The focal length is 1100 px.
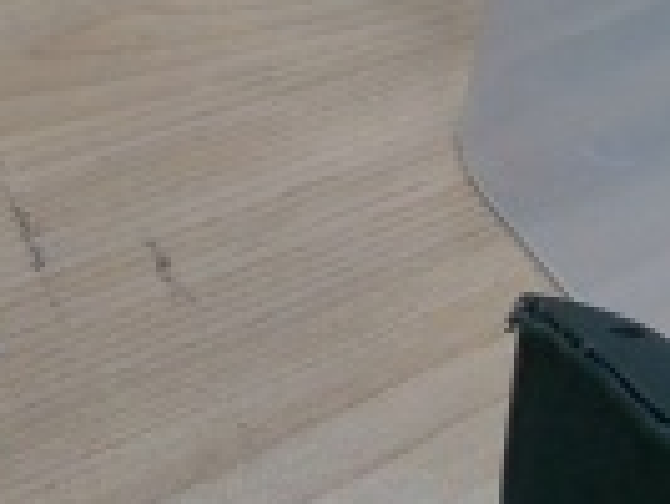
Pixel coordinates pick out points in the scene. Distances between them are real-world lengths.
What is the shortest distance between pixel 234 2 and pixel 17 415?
109 millimetres

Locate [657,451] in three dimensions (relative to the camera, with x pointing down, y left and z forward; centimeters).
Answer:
(1.5, -2.3, 8.4)

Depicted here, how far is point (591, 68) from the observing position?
17.5 centimetres

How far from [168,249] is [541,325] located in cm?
11.1

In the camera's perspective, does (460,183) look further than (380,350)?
Yes

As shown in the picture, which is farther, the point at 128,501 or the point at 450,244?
the point at 450,244

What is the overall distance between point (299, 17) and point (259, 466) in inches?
4.18

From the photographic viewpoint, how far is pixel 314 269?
203 millimetres

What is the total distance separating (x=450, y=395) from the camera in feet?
0.623

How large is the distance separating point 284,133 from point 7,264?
61mm

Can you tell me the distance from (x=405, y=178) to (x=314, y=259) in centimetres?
2.6

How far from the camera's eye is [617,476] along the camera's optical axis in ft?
0.295

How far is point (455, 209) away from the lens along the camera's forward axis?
213 millimetres

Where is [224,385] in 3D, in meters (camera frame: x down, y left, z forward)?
(0.023, 0.019, 0.187)

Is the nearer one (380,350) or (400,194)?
(380,350)

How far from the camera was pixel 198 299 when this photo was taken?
197mm

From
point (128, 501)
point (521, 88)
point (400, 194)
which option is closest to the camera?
point (128, 501)

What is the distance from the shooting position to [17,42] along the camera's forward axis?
9.14 inches

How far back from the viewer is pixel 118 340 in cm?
19.0

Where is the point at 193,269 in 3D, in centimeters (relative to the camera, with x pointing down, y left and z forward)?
(0.3, 2.6, 20.1)

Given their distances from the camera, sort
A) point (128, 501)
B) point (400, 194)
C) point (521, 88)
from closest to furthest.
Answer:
point (128, 501)
point (521, 88)
point (400, 194)

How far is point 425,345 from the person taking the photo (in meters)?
0.195

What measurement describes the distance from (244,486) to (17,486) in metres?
0.037
